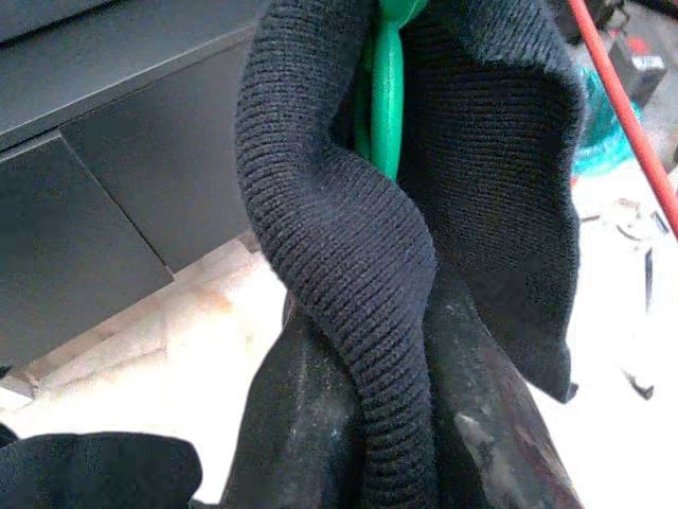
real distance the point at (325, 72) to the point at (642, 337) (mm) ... 925
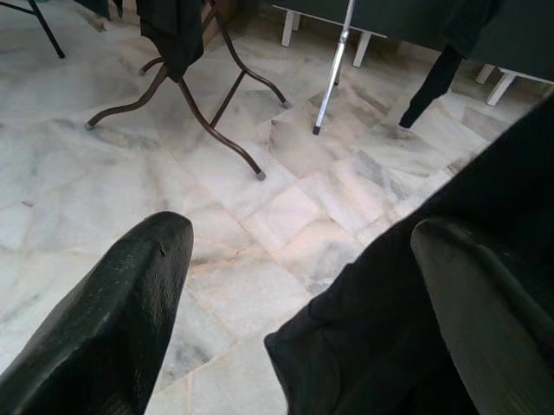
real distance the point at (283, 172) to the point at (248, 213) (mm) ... 209
